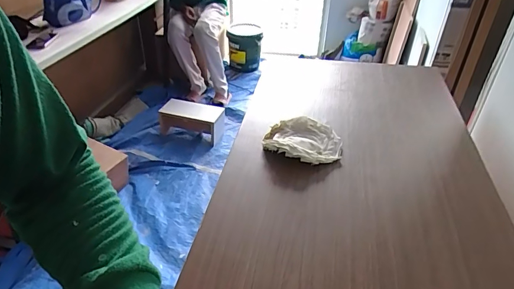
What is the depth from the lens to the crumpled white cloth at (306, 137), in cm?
90.6
